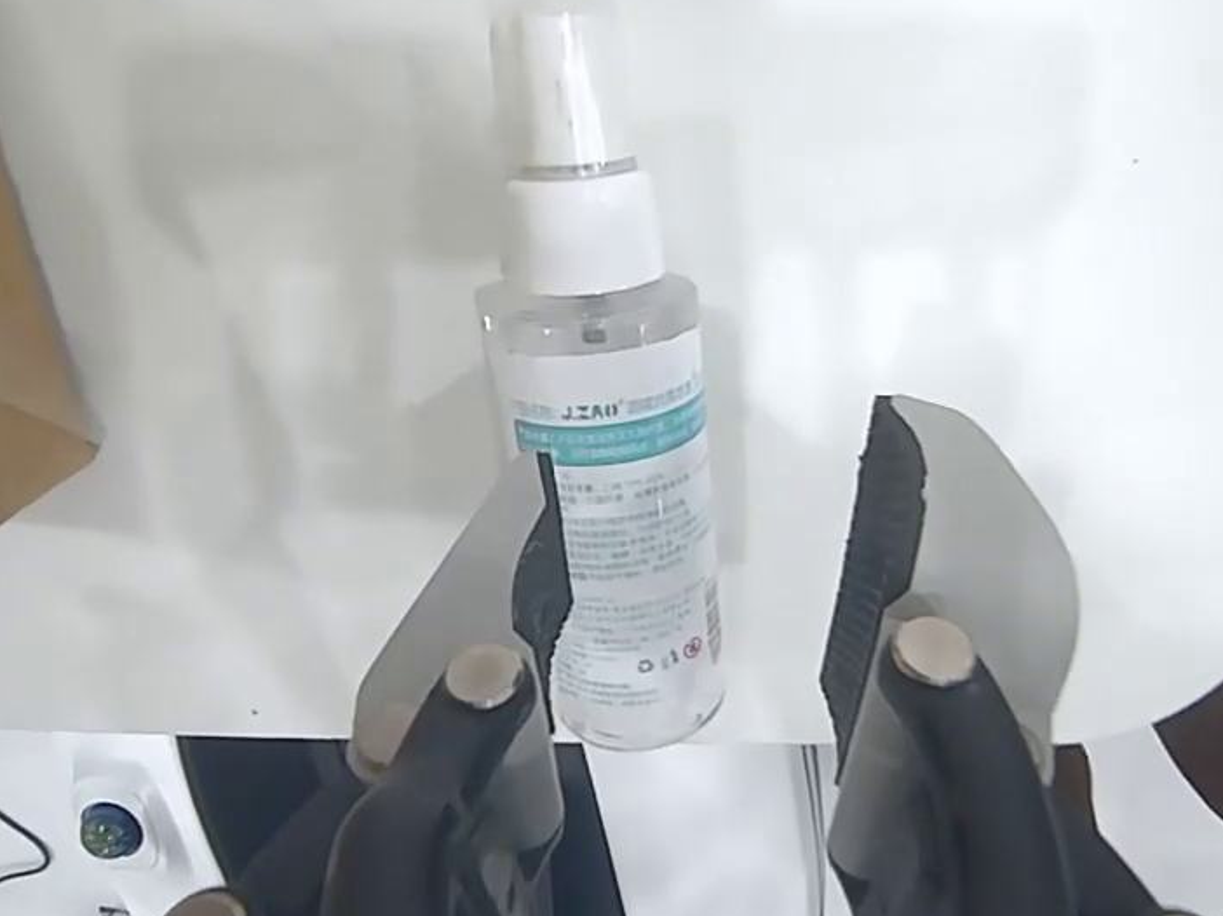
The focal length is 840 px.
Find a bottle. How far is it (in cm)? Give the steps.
Pixel: (589, 330)
Edges: (496, 387), (701, 354)
Span in pixels = sqrt((701 - 496)**2 + (387 - 354)**2) = 208 px
True span ~ 3.7 cm
Depth = focal length * true span / span in pixels = 840 * 3.7 / 208 = 14.9 cm
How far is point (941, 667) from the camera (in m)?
0.081
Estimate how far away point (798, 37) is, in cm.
15.2
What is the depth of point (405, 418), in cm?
18.8
